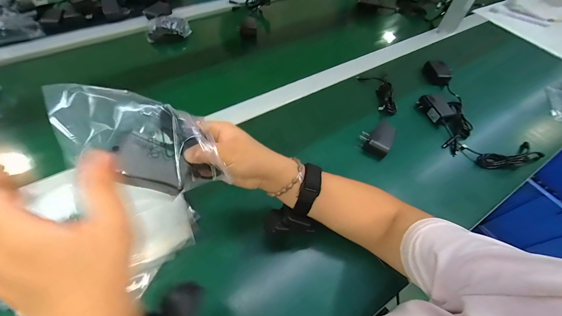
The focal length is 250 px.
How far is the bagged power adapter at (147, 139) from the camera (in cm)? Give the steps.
Endpoints: (47, 113), (224, 170)
Actual span ≈ 18.1 cm
Apparent span = √((224 - 47)² + (170 - 113)²) = 186 px
Depth = focal length × actual span / apparent span = 250 × 18.1 / 186 = 24.3 cm
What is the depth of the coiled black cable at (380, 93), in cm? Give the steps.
Endpoints: (369, 77), (394, 114)
Actual span ≈ 10.4 cm
Apparent span = √((394 - 369)² + (114 - 77)²) = 45 px
Depth = focal length × actual span / apparent span = 250 × 10.4 / 45 = 57.8 cm
